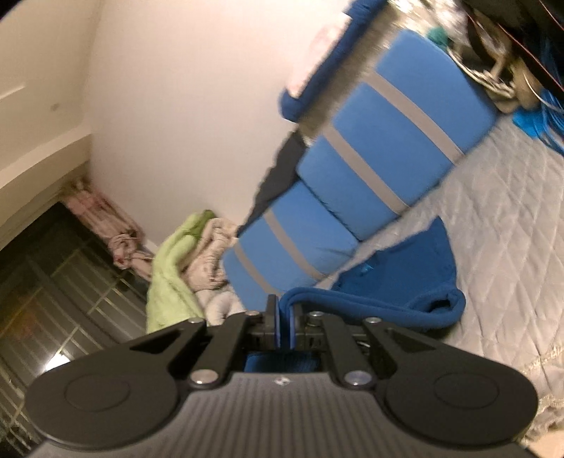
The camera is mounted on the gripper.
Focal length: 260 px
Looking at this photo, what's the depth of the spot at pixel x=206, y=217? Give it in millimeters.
1401 mm
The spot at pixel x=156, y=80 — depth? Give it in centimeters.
107.6 cm
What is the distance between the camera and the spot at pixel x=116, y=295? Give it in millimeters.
1869 mm
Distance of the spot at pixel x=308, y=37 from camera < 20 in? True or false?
False
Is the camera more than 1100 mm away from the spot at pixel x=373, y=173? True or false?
False
